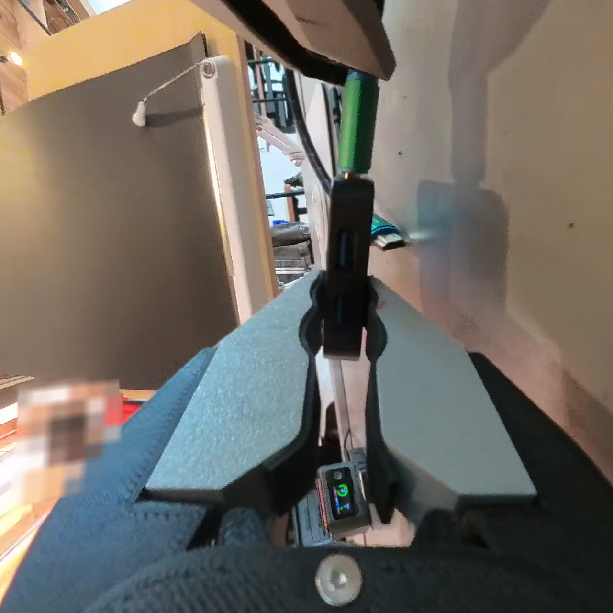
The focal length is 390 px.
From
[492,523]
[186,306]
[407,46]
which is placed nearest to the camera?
[492,523]

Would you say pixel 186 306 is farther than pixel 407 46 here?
Yes

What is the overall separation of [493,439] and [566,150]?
6.1 cm

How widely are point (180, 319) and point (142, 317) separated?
1.91 inches

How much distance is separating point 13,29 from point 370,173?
260.90 inches

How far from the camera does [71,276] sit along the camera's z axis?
1.410ft

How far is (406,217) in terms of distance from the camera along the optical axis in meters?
0.177

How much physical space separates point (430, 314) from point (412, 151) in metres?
0.070

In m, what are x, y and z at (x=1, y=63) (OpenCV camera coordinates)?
(-3.268, -2.638, 4.596)

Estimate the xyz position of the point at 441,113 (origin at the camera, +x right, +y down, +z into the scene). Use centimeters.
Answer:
(4.7, -6.6, 12.8)

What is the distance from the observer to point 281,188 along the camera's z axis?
394.9 cm

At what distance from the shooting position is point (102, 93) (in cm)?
35.5

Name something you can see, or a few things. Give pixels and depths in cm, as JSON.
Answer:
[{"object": "black switch", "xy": [347, 249], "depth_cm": 11.5}]

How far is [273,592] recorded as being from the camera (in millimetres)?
49

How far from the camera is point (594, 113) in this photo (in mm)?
67

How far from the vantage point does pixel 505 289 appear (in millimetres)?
104

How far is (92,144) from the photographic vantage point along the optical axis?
372 mm
